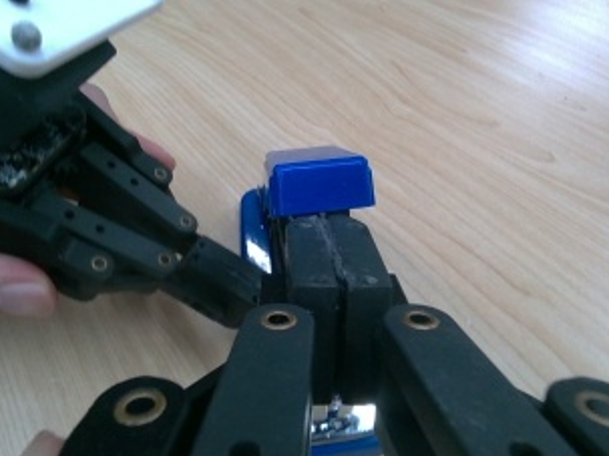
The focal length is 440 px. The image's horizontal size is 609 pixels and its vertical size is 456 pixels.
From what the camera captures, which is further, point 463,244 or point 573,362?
point 463,244

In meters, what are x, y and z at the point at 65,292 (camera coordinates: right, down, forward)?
(-0.076, 0.020, 0.136)

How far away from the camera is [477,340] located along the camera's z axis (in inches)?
7.51

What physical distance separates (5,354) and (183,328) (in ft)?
0.25

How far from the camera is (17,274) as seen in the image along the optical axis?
0.12 metres

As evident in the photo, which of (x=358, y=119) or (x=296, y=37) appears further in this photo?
(x=296, y=37)

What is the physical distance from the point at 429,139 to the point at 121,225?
0.20 m

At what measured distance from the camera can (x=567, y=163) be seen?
265 millimetres

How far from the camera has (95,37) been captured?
10.3 cm

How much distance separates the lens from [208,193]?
9.68 inches

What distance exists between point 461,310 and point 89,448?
0.589ft

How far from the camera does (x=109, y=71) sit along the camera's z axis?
12.97 inches

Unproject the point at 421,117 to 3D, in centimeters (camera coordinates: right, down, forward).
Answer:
(7.7, -7.4, 29.3)

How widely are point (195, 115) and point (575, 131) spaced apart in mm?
248

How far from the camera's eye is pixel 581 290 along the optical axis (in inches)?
8.19

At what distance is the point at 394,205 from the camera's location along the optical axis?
0.24m

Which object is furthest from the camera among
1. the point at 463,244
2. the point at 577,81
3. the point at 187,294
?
the point at 577,81

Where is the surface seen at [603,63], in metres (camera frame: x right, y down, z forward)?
(0.230, -0.127, 0.342)

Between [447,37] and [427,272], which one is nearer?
[427,272]

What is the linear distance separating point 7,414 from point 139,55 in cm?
27.7

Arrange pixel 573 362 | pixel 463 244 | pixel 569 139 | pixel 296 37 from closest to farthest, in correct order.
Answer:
pixel 573 362 < pixel 463 244 < pixel 569 139 < pixel 296 37

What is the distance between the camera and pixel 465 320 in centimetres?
19.7

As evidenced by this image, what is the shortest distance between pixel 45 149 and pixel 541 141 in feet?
0.90
